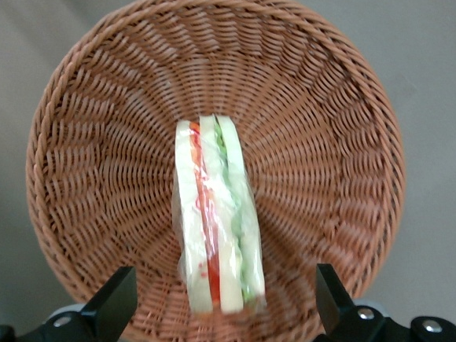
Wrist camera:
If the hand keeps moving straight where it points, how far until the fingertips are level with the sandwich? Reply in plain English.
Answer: Roughly 36 mm.
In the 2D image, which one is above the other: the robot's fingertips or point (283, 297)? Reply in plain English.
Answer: The robot's fingertips appear above point (283, 297) in the 2D image.
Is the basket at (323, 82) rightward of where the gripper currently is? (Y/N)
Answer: Y
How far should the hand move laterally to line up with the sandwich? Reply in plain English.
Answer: Maybe 7 mm to the left.
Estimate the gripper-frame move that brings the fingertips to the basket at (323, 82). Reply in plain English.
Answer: The gripper should go 77 mm to the right, 99 mm up and 109 mm forward.
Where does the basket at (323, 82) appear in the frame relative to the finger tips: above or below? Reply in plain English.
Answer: In the frame, the basket at (323, 82) is above the finger tips.
